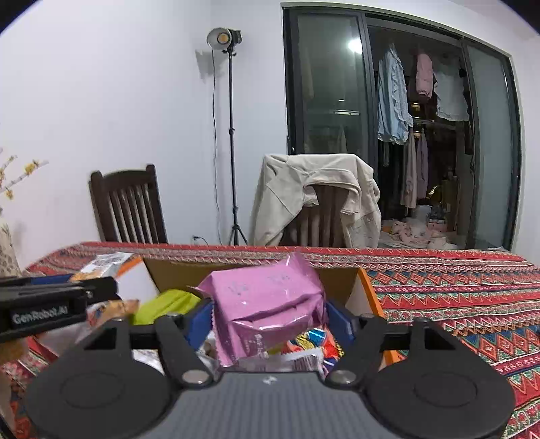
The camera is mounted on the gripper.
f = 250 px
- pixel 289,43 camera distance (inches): 59.3
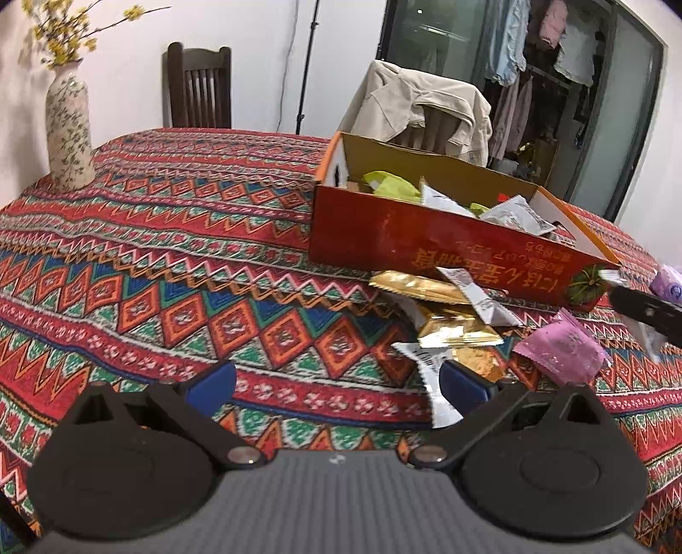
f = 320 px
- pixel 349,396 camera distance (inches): 6.9
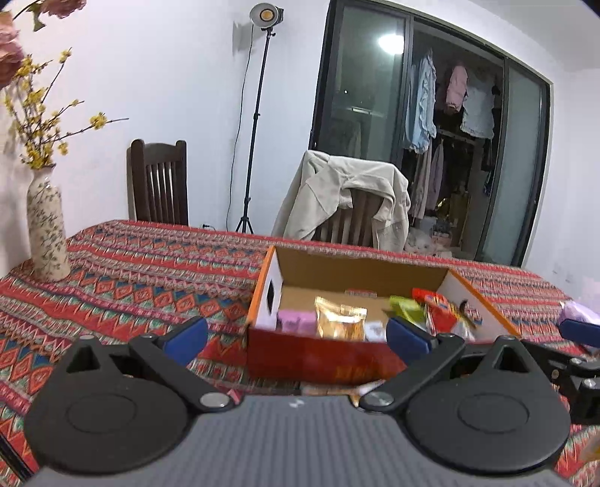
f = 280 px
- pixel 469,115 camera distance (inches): 93.7
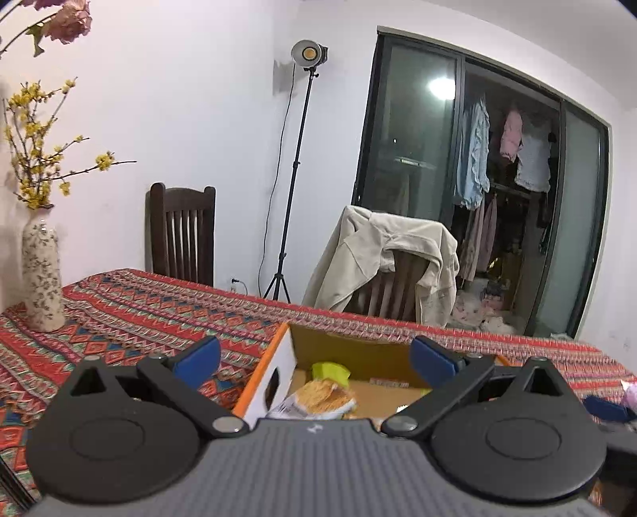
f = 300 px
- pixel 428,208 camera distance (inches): 78.0
